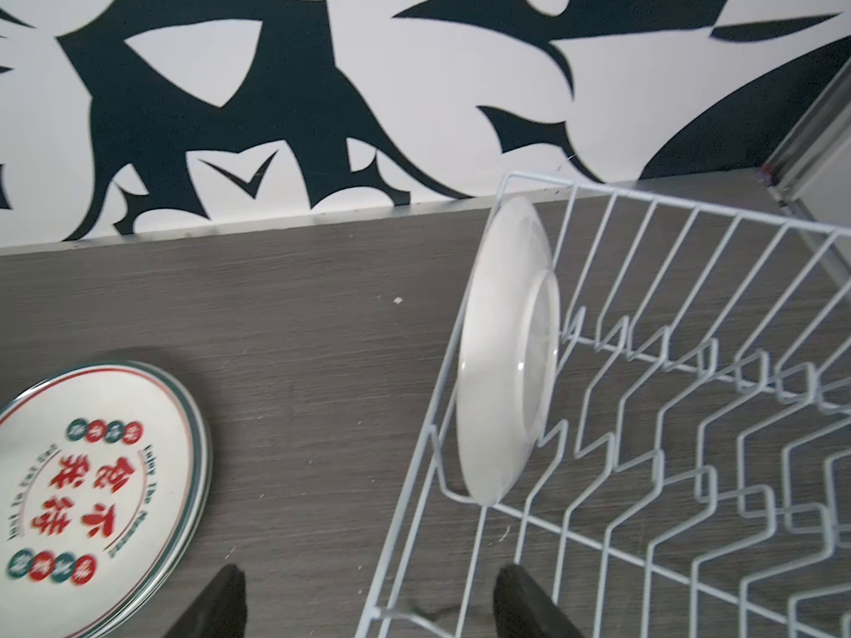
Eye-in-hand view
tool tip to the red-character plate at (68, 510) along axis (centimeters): 16.8
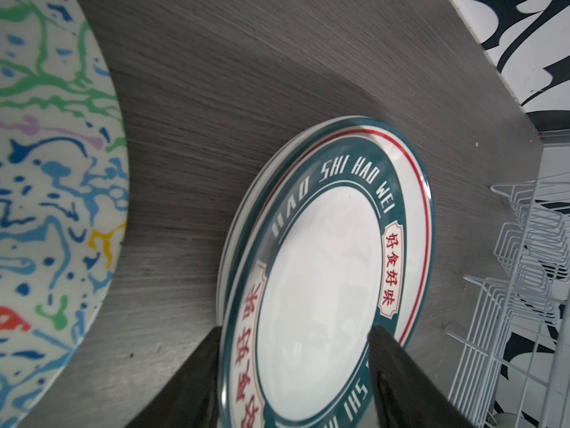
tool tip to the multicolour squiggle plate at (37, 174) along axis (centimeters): 2.6
